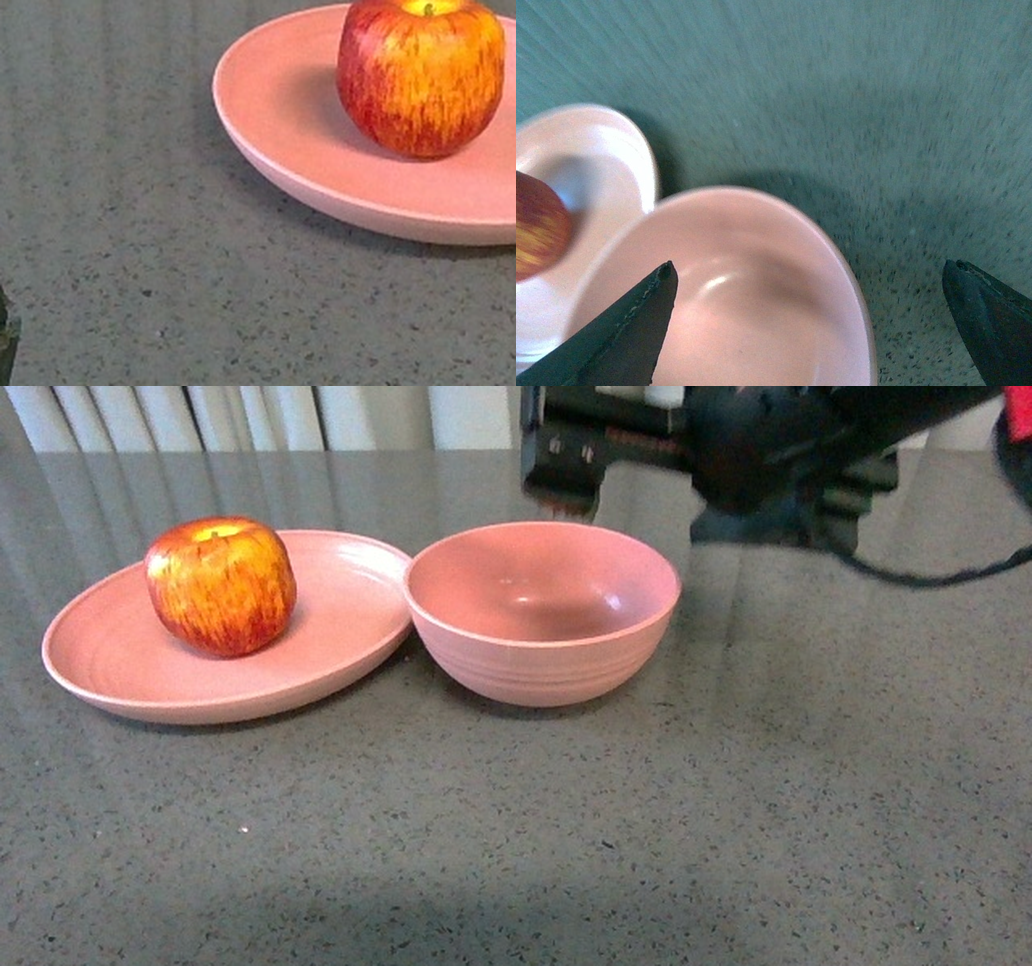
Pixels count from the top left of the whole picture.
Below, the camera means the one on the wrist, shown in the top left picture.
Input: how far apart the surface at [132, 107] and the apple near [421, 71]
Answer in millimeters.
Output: 149 mm
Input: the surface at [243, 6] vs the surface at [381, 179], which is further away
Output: the surface at [243, 6]
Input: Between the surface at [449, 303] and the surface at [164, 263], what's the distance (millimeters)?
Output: 101 mm
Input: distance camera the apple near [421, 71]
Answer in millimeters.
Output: 296 mm
